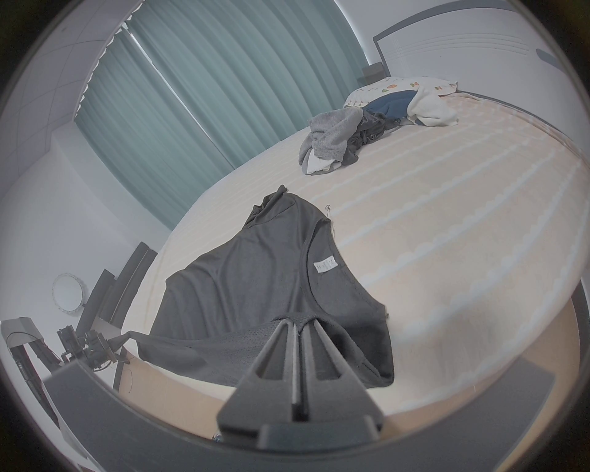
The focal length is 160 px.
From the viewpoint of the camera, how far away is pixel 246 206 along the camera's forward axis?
1.783 feet

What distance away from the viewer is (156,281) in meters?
0.599

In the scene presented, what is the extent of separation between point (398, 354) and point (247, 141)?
1789 mm

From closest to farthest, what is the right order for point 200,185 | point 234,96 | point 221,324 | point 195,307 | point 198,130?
point 221,324
point 195,307
point 234,96
point 198,130
point 200,185

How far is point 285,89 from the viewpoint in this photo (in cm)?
110.8

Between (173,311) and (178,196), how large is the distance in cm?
209.9

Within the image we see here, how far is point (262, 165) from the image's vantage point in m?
0.896

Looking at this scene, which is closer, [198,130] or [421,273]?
[421,273]

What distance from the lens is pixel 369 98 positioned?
25.55 inches

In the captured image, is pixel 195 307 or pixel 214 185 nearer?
pixel 195 307

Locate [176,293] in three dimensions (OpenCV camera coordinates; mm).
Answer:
(-351, 173, 392)

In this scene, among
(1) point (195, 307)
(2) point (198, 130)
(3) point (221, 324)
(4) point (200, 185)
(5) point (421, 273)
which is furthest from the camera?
(4) point (200, 185)

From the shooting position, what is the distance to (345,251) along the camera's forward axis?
0.235 m

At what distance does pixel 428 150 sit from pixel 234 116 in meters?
1.615

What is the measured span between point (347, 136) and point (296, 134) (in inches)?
36.02

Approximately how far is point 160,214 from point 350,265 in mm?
2885

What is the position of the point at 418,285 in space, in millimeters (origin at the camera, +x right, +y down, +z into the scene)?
(140, 57, 148)

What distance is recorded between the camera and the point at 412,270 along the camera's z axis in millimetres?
162

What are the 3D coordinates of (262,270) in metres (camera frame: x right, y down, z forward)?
(-0.060, 0.066, 0.289)

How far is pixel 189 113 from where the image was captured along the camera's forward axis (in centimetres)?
116.6

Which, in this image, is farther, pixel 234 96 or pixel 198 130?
pixel 198 130

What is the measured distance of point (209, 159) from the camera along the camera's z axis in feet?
5.066

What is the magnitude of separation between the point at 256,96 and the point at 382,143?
136.9 centimetres
